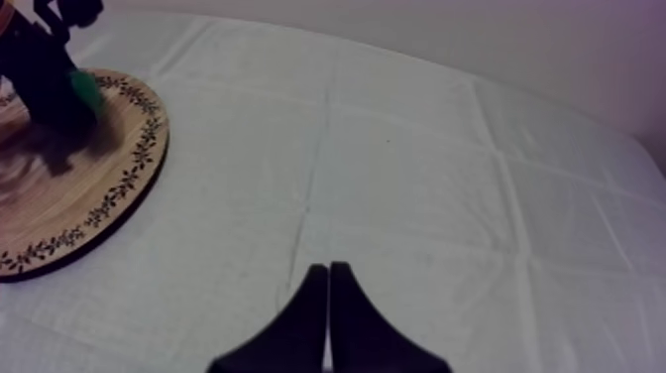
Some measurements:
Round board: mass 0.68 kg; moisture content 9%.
1. Please identify which of the grey-white cloth at (416, 198) and the spot at pixel (134, 212) is nearest the camera.
the spot at pixel (134, 212)
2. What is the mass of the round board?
The round board has a mass of 0.68 kg.
3. The plain pale wall at (477, 41) is how far from the camera? In cm, please.
57.8 centimeters
4. Camera distance of the spot at pixel (41, 207)? In cm, please.
26.6 centimeters
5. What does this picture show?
A dark gripper points over a creased pale cloth, with a round wooden board decorated with a leafy border at the left and a dark object with a green part on it.
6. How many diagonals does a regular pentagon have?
A regular pentagon has five diagonals.
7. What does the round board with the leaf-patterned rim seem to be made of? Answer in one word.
Wood
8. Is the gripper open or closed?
The gripper is closed, or very nearly so.
9. Can you measure the grey-white cloth at (416, 198) to the plain pale wall at (477, 41)? In cm, please.
35.1 centimeters
